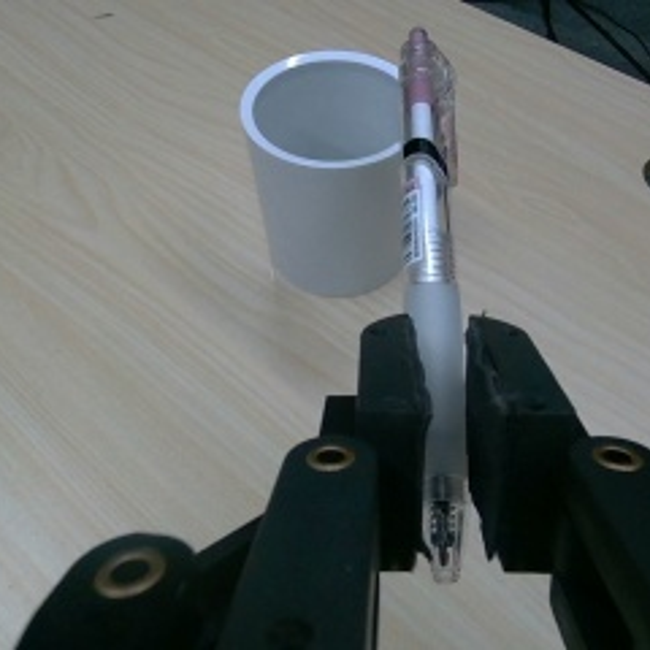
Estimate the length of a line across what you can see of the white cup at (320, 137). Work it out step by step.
Physical size ≈ 12.2 cm
Edge pixels: (320, 52), (320, 293)
Size in the image = 293 - 52 = 241 px
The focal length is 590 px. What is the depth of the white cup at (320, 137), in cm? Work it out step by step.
Depth = focal length × physical size / size in the image = 590 × 12.2 / 241 = 29.9 cm
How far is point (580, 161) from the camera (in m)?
0.40
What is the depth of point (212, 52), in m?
0.45
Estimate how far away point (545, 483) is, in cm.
7.8
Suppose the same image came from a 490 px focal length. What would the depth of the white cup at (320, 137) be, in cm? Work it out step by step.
Depth = focal length × physical size / size in the image = 490 × 12.2 / 241 = 24.8 cm
